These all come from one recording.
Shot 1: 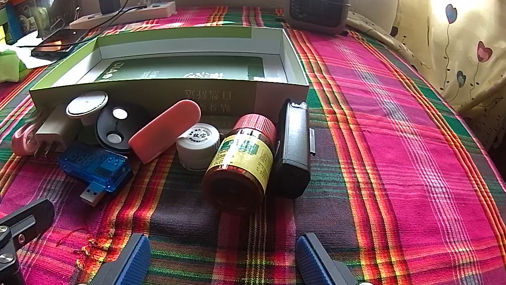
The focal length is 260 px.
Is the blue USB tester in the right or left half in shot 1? left
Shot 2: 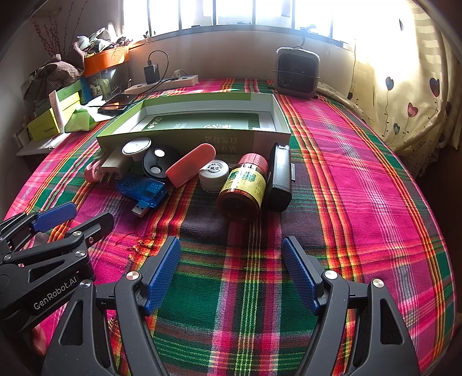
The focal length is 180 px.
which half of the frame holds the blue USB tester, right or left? left
